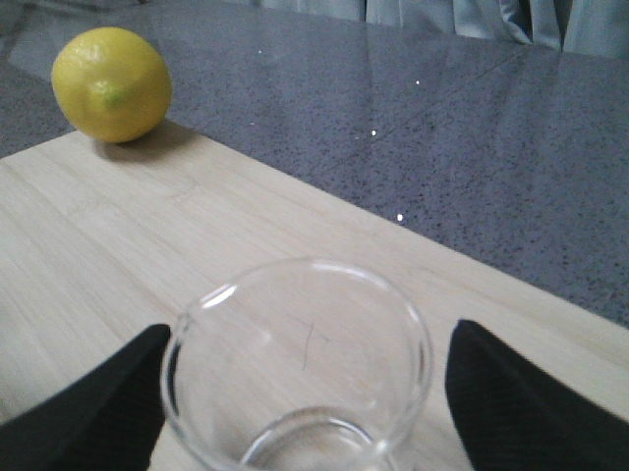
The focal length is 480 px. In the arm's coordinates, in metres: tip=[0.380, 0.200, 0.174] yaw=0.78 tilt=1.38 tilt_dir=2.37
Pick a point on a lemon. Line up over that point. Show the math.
Lemon: at (112, 87)
Where the gripper would land: (332, 451)
Error right in the image ≈ -0.105 m
Error up in the image ≈ 0.176 m
Image right, in the arm's axes = (cos(yaw), sin(yaw)) = (cos(0.78), sin(0.78)) = (0.711, 0.703)
Image up, in the arm's axes = (-sin(yaw), cos(yaw)) = (-0.703, 0.711)
Move = error right · image right + error up · image up = -0.105 · (0.711, 0.703) + 0.176 · (-0.703, 0.711) = (-0.198, 0.051) m
Goal = tip + move = (0.380, 0.200) + (-0.198, 0.051) = (0.182, 0.251) m
Length of the move = √((-0.198)² + 0.051²) = 0.204 m
Lined up to begin with (within 0.02 m)? 0.204 ≥ 0.02, so no
